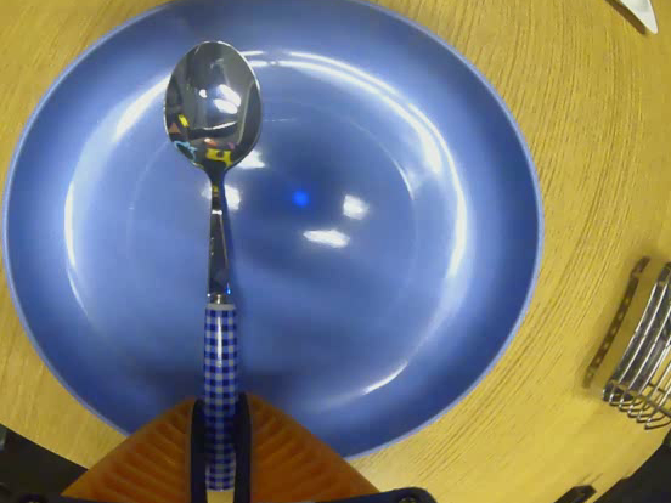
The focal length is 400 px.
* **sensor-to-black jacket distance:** black jacket not visible
* **real distance the surface at (372, 116) to the blue-checked handle at (221, 356):** 11.3cm
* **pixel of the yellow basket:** not found
* **the surface at (485, 452) z-depth:** 18.5cm
